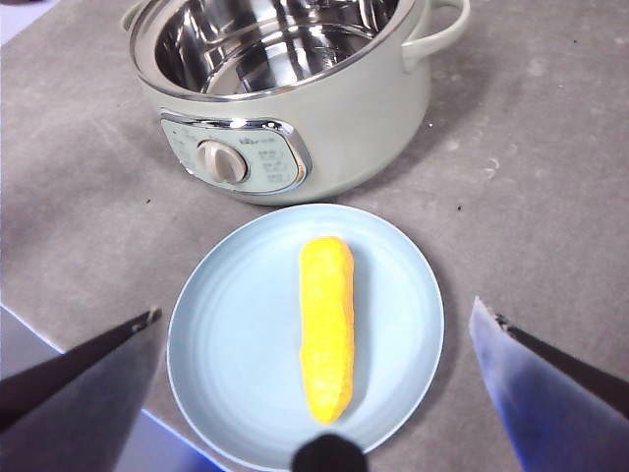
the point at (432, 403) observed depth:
0.081 m
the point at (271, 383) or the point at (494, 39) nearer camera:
The point at (271, 383)
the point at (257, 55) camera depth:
0.478 m
